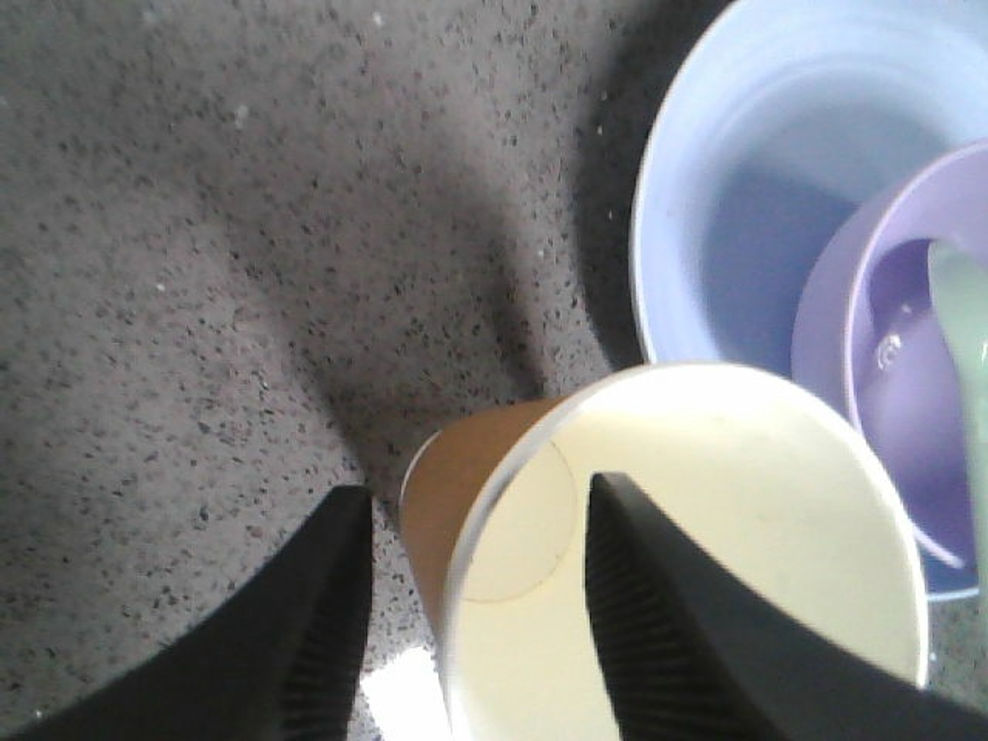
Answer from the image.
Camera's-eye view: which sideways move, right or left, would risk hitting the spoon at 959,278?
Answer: Right
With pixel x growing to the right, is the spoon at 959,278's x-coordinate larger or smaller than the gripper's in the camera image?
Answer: Larger
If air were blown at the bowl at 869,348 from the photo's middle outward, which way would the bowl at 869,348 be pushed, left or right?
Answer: Right
